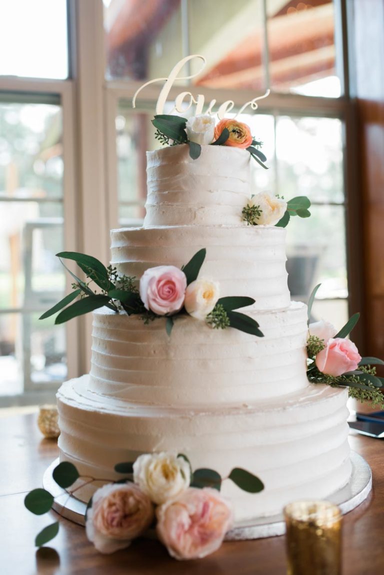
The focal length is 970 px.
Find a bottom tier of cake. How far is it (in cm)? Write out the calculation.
Location: (216, 442)
Opposite edges: (60, 426), (347, 453)
Apparent size = sqrt((347 - 60)^2 + (453 - 426)^2) = 288 px
True size ≈ 33.9 cm
Distance = focal length * true size / apparent size = 970 * 33.9 / 288 = 114.2 cm
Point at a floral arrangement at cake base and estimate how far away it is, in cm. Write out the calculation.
Location: (152, 504)
Opposite edges: (26, 506), (262, 489)
Apparent size = sqrt((262 - 26)^2 + (506 - 489)^2) = 237 px
True size ≈ 25.3 cm
Distance = focal length * true size / apparent size = 970 * 25.3 / 237 = 103.5 cm
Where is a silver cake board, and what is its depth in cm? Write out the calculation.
Location: (242, 529)
Opposite edges: (54, 506), (369, 493)
Apparent size = sqrt((369 - 54)^2 + (506 - 493)^2) = 315 px
True size ≈ 38.0 cm
Distance = focal length * true size / apparent size = 970 * 38.0 / 315 = 117.0 cm
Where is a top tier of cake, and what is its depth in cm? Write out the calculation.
Location: (196, 186)
Opposite edges: (148, 192), (249, 180)
Apparent size = sqrt((249 - 148)^2 + (192 - 180)^2) = 102 px
True size ≈ 13.3 cm
Distance = focal length * true size / apparent size = 970 * 13.3 / 102 = 126.5 cm
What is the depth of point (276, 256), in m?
1.250
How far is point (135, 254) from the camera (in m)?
1.237
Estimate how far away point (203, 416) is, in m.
1.100
